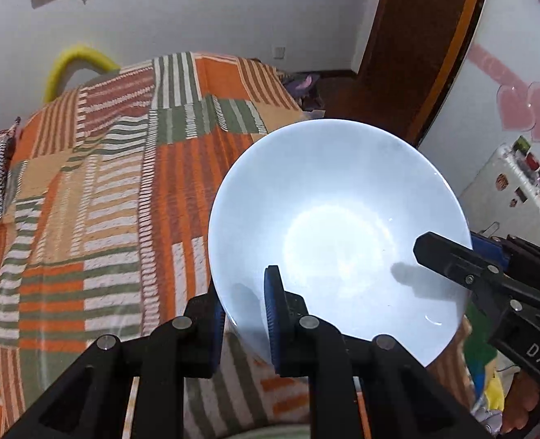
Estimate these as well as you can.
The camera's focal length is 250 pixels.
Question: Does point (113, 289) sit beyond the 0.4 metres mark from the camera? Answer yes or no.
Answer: No

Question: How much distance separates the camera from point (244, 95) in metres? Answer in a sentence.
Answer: The camera is 0.481 metres from point (244, 95).

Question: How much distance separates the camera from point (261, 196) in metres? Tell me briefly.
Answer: Somewhere near 0.140 metres.

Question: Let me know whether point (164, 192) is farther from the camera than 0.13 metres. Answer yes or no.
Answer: Yes

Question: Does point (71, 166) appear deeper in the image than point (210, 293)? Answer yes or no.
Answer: Yes

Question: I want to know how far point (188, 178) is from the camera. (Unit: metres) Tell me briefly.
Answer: 0.312 metres.

